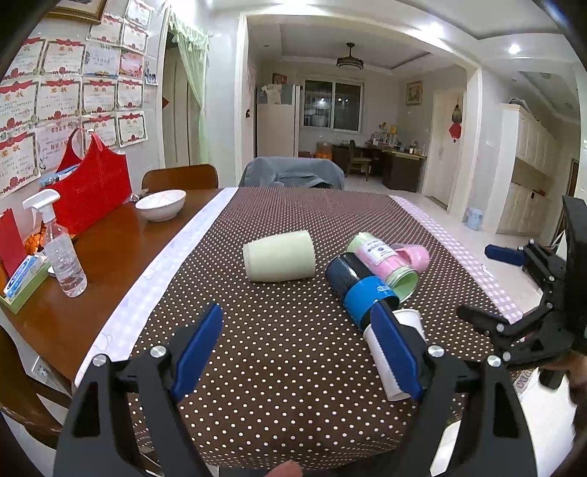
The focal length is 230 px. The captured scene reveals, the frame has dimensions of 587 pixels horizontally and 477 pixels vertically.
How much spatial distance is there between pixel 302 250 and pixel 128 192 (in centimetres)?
87.9

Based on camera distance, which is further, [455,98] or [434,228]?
[455,98]

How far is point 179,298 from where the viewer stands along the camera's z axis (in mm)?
317

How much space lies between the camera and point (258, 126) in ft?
11.29

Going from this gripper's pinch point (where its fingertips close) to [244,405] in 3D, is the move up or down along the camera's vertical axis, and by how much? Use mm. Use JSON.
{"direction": "down", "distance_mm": 128}

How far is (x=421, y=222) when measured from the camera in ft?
2.07

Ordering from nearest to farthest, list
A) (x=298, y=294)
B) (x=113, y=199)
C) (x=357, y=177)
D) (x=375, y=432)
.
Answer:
(x=375, y=432), (x=298, y=294), (x=113, y=199), (x=357, y=177)

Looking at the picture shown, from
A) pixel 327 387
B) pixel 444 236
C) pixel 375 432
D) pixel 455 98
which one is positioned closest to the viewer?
pixel 375 432

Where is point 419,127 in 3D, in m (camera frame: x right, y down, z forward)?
(2.445, -2.331, 3.518)

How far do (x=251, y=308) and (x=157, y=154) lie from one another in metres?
1.50

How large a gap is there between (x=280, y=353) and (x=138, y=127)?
144.8cm

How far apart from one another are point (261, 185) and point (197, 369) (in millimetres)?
1047

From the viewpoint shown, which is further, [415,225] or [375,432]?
[415,225]

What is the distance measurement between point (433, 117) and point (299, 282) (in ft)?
14.01

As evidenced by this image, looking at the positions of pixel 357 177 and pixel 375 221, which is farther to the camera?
pixel 357 177

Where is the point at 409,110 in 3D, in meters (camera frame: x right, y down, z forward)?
(2.439, -2.869, 3.730)

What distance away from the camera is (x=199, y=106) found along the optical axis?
73.52 inches

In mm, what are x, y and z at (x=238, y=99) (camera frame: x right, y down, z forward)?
(-597, -1536, 1977)

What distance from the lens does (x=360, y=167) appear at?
14.628 ft

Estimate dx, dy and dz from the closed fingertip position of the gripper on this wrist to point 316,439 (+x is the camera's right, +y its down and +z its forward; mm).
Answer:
(21, 146, 22)

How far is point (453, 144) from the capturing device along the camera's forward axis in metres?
2.85

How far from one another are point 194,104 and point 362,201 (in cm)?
213.7

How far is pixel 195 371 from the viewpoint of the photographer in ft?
0.24

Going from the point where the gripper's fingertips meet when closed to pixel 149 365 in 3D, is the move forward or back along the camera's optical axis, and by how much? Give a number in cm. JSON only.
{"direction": "back", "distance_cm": 6.9}

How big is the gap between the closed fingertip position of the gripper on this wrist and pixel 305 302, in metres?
0.20

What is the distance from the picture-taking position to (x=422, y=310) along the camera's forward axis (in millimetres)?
308

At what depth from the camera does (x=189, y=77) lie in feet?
4.70
